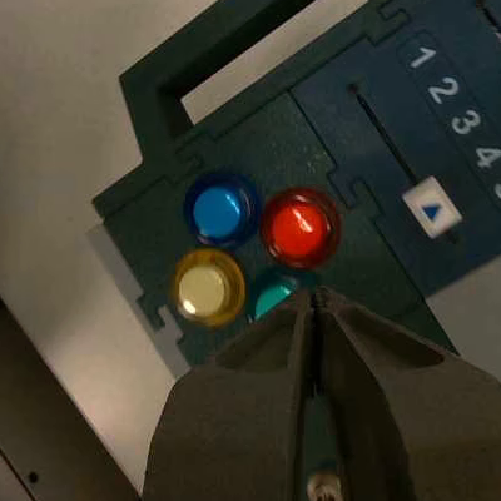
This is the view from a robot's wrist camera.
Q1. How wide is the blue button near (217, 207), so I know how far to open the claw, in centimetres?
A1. 2.0

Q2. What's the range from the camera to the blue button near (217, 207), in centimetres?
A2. 21.3

